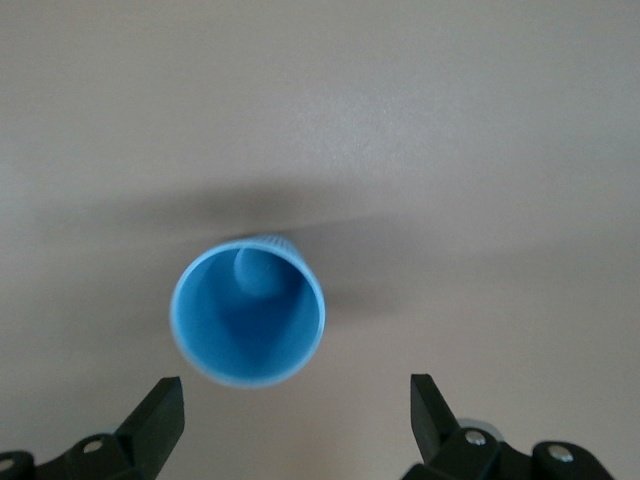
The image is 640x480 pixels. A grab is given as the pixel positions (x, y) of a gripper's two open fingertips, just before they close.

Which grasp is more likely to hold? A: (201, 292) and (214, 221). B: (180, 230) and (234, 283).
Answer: B

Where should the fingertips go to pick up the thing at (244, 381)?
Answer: [[278, 270], [294, 224]]

